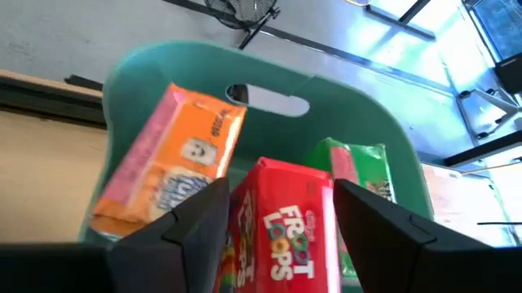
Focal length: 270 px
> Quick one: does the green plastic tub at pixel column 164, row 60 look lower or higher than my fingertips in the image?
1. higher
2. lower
1
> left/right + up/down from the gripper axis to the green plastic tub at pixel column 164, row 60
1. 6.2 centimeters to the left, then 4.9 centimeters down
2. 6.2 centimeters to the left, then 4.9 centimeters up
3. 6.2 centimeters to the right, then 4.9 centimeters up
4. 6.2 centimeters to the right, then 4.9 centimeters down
2
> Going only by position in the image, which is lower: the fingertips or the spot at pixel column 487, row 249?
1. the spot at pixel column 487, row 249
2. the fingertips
1
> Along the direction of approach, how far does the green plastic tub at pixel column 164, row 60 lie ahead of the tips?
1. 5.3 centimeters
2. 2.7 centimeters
1
